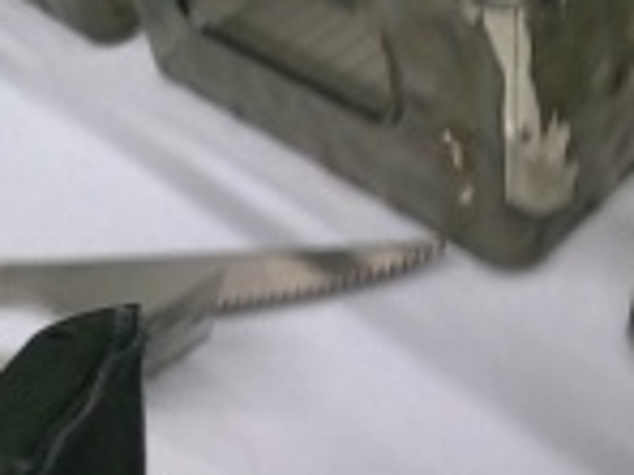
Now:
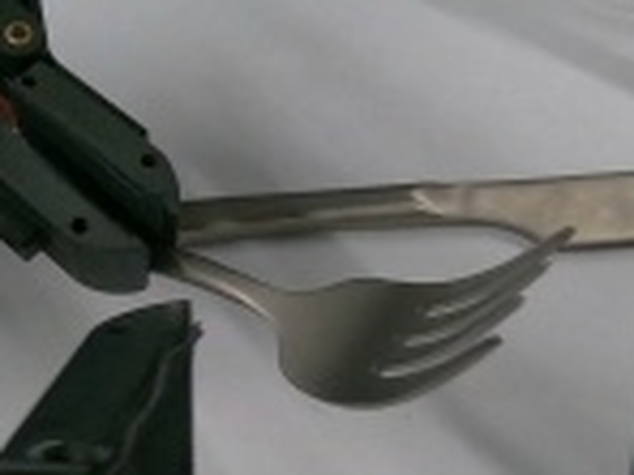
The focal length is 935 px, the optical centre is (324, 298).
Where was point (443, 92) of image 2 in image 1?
[8, 171]
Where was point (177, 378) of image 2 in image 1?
on the gripper
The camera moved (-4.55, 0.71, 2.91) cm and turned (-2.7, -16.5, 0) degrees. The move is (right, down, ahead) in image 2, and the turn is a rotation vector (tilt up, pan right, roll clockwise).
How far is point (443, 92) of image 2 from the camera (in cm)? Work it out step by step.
Same point in image 1: (8, 171)
Lens distortion: small
With the camera's turn undone = (8, 171) rotated by (2.7, 16.5, 0) degrees = (287, 133)
Disparity in x = 287 - 443 = -156 px
Pixels from centre = 287 - 324 = -37 px
Depth = (focal length * move right - pixels from centre * move ahead) / disparity = (935 * (-4.55) - (-37) * 2.91) / (-156) = (-4254.25 - (-107.67)) / (-156) = -4146.58 / (-156) = 26.6 cm
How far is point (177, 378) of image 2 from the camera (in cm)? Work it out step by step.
Same point in image 1: it moves with the camera, so can't triangulate
Depth ≈ 9.5 cm
